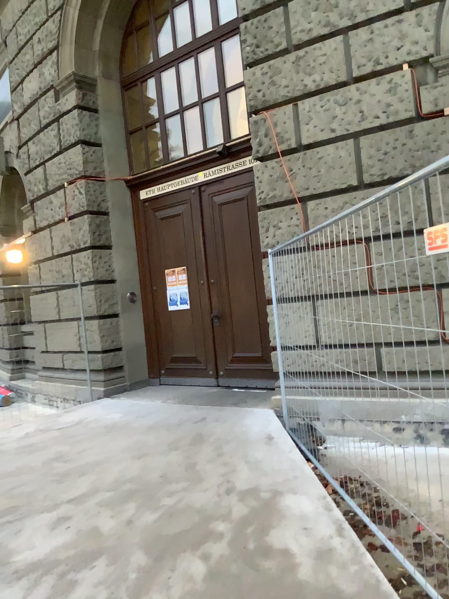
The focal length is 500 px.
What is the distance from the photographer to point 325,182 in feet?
16.1

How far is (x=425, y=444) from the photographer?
221 cm

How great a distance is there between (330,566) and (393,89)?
4009 millimetres

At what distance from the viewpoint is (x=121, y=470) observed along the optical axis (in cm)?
400

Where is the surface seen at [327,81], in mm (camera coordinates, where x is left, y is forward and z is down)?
(-1029, 4918, -2089)

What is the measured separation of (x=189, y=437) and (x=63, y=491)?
1312 mm

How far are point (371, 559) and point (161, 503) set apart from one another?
137 cm

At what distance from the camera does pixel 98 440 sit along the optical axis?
4.81 meters

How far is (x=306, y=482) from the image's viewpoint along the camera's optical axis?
3.44 metres

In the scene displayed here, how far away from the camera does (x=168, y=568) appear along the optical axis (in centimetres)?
255

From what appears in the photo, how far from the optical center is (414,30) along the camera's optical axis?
4.49 m

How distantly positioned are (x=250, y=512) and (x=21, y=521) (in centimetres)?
150

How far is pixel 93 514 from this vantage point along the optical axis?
10.7 feet

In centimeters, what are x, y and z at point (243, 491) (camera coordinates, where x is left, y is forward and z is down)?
(-14, 341, 136)

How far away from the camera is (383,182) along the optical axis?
4.59 m

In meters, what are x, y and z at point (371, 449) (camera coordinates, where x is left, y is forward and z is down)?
(-0.79, 2.65, 0.83)
